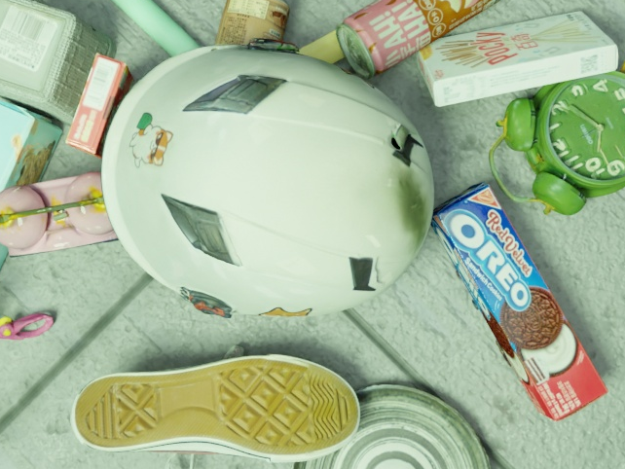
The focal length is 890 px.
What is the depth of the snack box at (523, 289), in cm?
78.1
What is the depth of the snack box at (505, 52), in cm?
78.1
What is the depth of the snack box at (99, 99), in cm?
75.3
